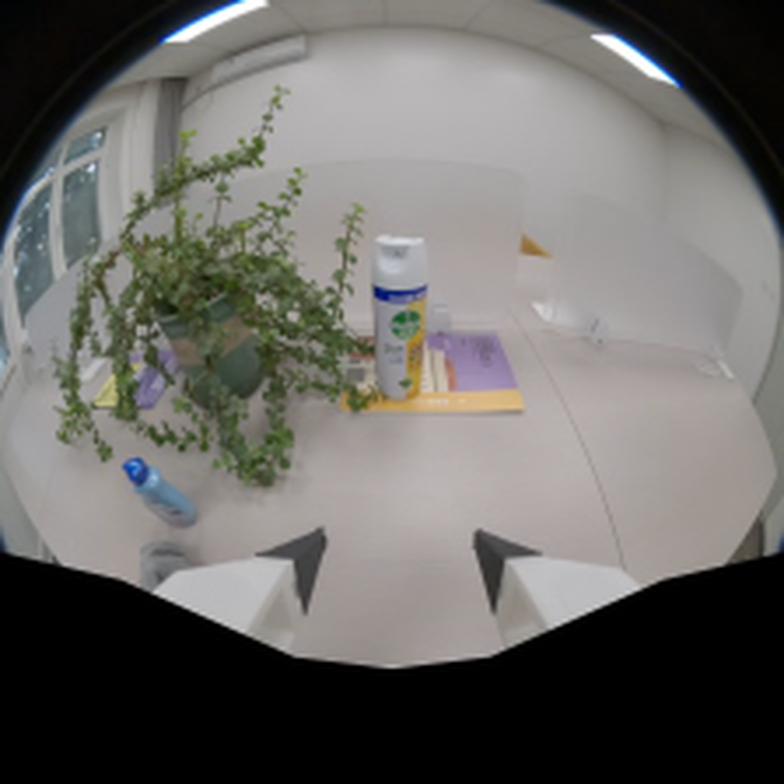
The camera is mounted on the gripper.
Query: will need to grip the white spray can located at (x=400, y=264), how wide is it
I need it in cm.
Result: 5.5 cm.
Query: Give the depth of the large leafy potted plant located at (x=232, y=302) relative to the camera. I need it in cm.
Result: 33.9 cm.
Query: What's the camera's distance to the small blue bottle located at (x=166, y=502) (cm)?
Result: 24.0 cm.
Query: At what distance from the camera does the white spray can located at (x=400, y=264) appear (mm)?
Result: 298 mm.
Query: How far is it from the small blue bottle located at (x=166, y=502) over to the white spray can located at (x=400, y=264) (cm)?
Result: 35.5 cm.
